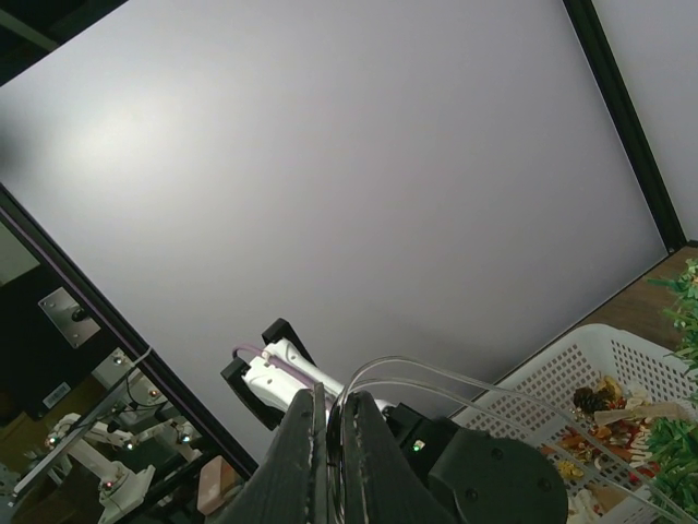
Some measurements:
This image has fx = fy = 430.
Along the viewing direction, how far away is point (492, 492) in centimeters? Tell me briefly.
The depth is 22.4 centimetres.
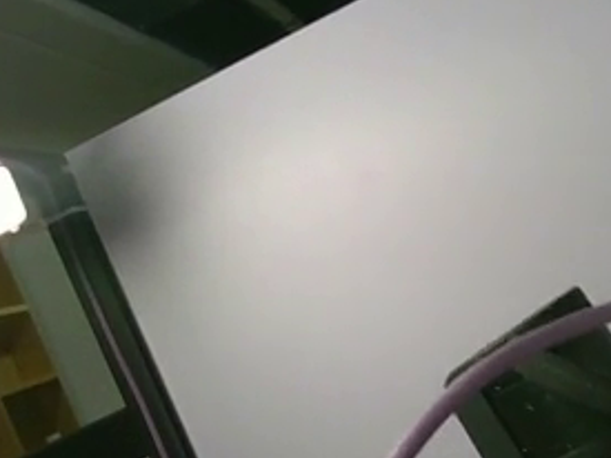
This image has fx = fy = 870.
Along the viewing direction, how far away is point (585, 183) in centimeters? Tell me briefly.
The depth is 68.3 centimetres.
